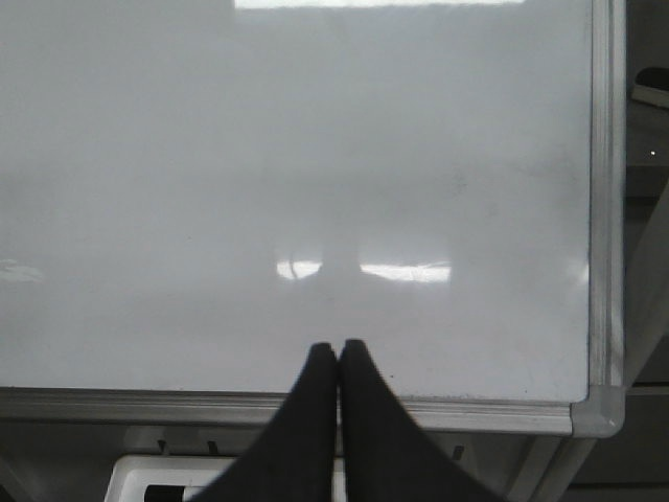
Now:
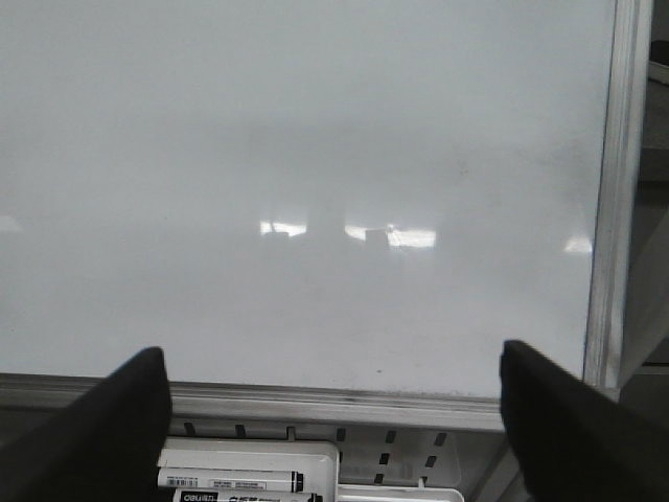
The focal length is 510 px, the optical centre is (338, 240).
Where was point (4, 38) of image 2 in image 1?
[46, 82]
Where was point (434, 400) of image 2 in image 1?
[446, 403]
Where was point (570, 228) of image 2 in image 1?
[565, 234]
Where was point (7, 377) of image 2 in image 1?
[44, 391]
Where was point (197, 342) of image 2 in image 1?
[219, 353]
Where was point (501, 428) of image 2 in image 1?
[512, 428]
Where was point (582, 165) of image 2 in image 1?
[572, 175]
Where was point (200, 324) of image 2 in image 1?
[222, 336]
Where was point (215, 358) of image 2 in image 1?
[237, 368]
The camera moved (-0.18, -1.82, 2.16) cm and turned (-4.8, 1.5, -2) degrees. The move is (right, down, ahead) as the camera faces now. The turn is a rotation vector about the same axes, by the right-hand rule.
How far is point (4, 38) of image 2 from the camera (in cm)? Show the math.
Same point in image 1: (46, 82)
Lens distortion: small
Without the rotation = (46, 82) rotated by (4.8, -1.5, 2) degrees = (25, 20)
Shift in x = 25 − 4 = 21 px
Pixels from centre = 25 − 338 = -313 px
Depth = (focal length × move right − pixels from centre × move ahead) / shift = (510 × (-0.18) − (-313) × 2.16) / 21 = (-91.8 − (-676.08)) / 21 = 584.28 / 21 = 27.8 cm
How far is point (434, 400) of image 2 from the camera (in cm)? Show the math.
Same point in image 1: (446, 403)
Lens distortion: small
Without the rotation = (446, 403) rotated by (4.8, -1.5, 2) degrees = (425, 360)
Shift in y = 360 − 400 = -40 px
Pixels from centre = 360 − 240 = 120 px
Depth = (focal length × move down − pixels from centre × move ahead) / shift = (510 × (-1.82) − 120 × 2.16) / (-40) = (-928.2 − 259.2) / (-40) = -1187.4 / (-40) = 29.7 cm
